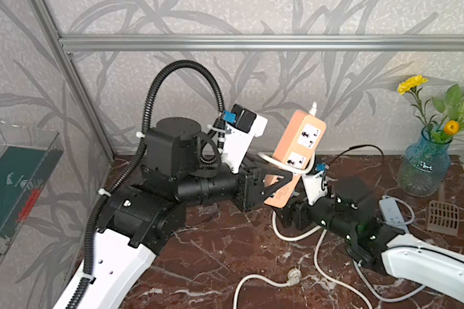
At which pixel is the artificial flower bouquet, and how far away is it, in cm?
(444, 118), 102.5 cm
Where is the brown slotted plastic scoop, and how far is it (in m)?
(443, 216), 1.051 m
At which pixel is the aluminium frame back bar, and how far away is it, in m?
(228, 43), 1.375 m
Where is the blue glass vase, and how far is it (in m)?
(423, 168), 1.048 m
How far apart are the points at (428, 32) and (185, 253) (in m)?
0.840
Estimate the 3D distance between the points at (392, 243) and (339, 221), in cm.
11.0
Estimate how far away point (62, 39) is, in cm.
94.4
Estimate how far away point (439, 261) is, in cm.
56.0
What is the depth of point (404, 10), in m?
0.924
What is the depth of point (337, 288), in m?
0.937
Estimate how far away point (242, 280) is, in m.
0.853
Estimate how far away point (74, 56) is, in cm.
99.7
